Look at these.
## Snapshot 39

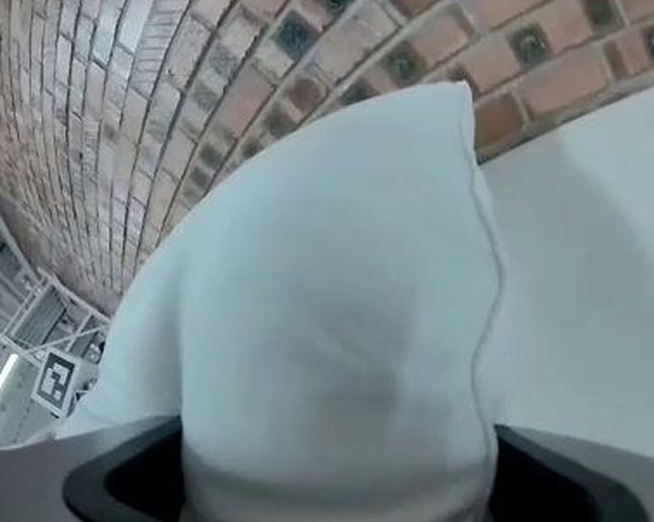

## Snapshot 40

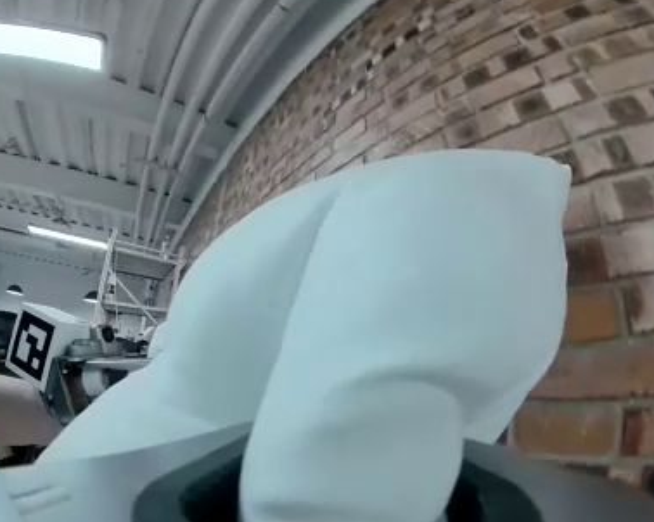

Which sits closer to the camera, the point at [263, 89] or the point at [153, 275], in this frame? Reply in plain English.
The point at [263, 89] is nearer the lens.

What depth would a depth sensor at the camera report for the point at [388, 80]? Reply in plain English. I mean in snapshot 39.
I'd estimate 30.0 centimeters.

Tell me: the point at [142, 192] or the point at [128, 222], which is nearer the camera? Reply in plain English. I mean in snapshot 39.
The nearer one is the point at [142, 192].

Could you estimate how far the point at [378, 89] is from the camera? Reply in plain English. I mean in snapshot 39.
31.2 centimeters or so.

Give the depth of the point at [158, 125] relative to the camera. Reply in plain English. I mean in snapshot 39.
I'd estimate 43.5 centimeters.

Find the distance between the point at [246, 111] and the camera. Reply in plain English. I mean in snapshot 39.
38.4 centimeters from the camera.

